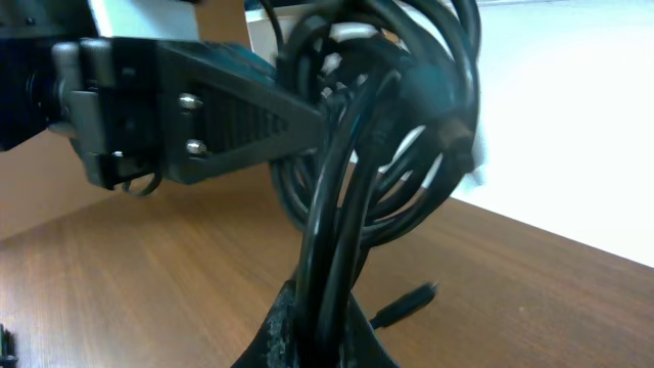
<question>Give the depth of the point at (461, 243) relative to the camera. [cm] No need to be exact. Write numbers in words.</question>
<answer>fifty-eight centimetres</answer>
<question>Which of the point at (405, 318) and the point at (501, 204) is the camera farther from?</question>
<answer>the point at (501, 204)</answer>
<question>Tell me if the point at (110, 82) is farther away than the point at (615, 245). Write 1 for yes and 0 for no.</question>
<answer>0</answer>
<question>The point at (634, 274) — depth? [cm] No need to be exact. Write numbers in words.</question>
<answer>forty-eight centimetres</answer>
<question>what is distance of the point at (214, 260) to the camera
[cm] No need to be exact. Write numbers in words.</question>
<answer>sixty-two centimetres</answer>
